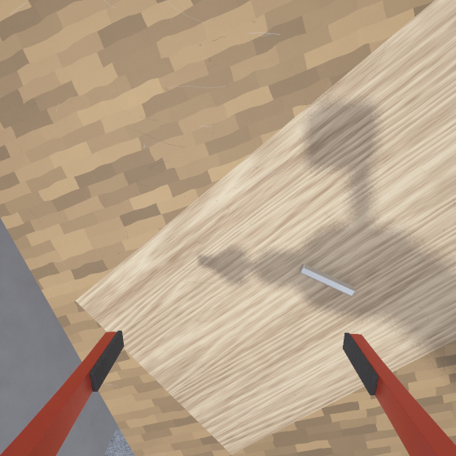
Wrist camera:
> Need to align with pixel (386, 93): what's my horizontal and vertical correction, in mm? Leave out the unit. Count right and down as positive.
[114, -135]
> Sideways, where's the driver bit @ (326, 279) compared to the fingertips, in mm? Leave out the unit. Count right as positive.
83
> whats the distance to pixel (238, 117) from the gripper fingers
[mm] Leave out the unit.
162
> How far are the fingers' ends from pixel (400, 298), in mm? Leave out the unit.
186
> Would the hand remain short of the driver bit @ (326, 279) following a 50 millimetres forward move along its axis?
Yes
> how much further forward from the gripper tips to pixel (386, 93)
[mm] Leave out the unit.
103
